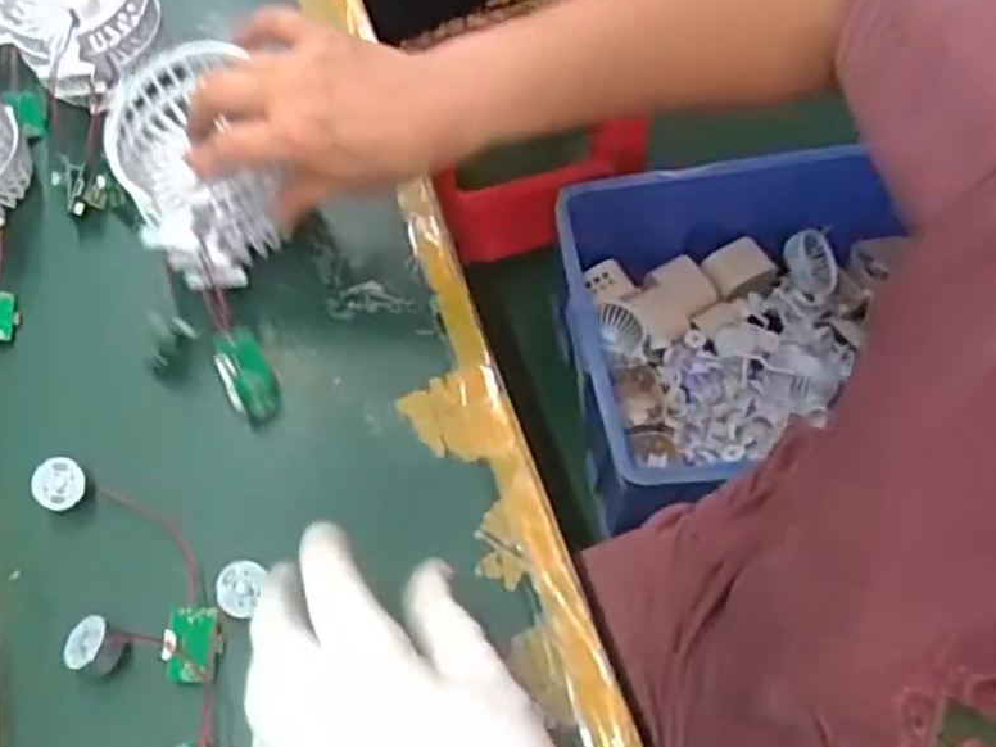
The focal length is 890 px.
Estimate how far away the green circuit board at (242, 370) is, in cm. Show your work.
Opposite edges: (228, 329), (267, 424)
Real span ≈ 4.9 cm
Apparent span = √((267 − 228)² + (424 − 329)²) = 103 px
Distance = focal length × real span / apparent span = 890 × 4.9 / 103 = 42.3 cm
